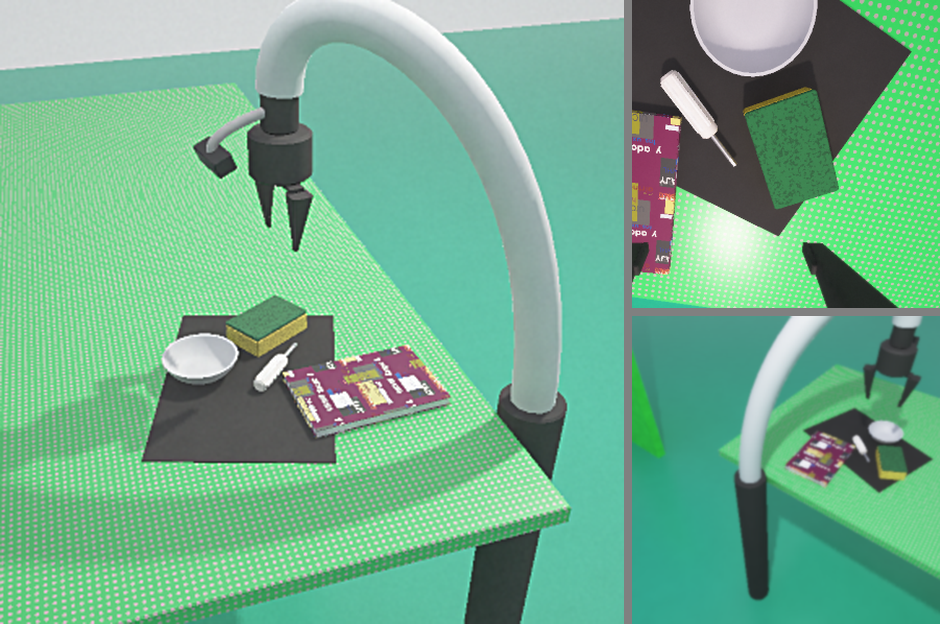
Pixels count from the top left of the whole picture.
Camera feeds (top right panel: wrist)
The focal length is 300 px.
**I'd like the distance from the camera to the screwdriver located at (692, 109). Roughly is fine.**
approximately 286 millimetres

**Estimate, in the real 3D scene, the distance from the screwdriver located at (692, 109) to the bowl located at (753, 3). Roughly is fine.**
approximately 112 millimetres

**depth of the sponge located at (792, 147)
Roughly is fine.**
approximately 302 millimetres

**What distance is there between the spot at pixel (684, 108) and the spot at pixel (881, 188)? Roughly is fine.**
approximately 247 millimetres

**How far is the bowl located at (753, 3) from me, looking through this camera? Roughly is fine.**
approximately 286 millimetres

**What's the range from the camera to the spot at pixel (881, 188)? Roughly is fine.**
approximately 377 millimetres

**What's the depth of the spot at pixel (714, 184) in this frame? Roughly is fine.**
approximately 333 millimetres

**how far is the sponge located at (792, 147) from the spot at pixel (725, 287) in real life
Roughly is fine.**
approximately 221 millimetres

